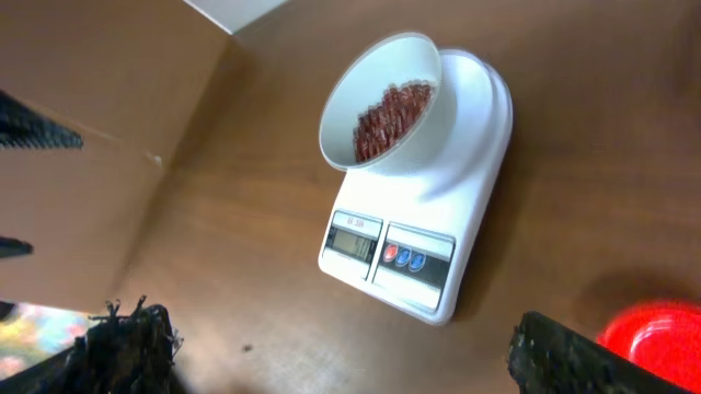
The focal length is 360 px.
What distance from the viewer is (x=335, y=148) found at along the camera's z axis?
0.311 m

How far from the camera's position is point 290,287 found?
15.81 inches

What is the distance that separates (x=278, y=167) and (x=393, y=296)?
0.302 m

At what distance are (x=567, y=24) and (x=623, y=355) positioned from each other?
25.1 centimetres

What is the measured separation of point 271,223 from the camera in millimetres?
480

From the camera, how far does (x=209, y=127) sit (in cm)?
82.4

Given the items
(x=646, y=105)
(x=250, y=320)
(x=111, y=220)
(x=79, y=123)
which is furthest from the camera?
(x=111, y=220)

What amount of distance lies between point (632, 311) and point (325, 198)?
0.972 ft

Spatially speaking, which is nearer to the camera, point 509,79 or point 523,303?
point 523,303

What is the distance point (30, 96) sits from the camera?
0.747 m

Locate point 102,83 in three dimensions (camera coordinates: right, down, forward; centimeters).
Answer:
(-57.2, -26.3, 82.3)

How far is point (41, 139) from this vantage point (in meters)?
0.289

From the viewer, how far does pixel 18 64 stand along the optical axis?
28.82 inches

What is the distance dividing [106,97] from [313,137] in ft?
2.101

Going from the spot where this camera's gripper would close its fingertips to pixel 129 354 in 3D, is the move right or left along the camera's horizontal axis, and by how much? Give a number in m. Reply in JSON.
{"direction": "left", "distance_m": 0.047}

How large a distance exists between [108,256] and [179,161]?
0.959 ft

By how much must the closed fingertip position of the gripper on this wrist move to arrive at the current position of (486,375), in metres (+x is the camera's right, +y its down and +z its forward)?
(0.091, 0.082, 0.136)

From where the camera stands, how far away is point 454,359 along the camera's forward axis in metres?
0.248

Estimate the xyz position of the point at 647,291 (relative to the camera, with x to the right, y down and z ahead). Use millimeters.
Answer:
(164, 52, 192)

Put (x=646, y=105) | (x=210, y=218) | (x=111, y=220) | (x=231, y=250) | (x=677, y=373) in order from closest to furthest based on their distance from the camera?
(x=677, y=373) < (x=646, y=105) < (x=231, y=250) < (x=210, y=218) < (x=111, y=220)

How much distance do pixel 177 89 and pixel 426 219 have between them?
87.4cm

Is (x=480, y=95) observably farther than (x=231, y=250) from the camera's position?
No

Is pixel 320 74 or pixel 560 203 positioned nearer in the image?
pixel 560 203

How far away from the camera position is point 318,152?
46.8 centimetres

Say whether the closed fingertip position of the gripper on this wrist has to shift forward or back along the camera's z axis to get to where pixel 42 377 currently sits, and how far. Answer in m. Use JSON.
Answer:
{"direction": "back", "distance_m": 0.036}

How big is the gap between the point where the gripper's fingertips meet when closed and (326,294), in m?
0.272

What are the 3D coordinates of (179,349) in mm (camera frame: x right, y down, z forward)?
(-249, 227, 523)
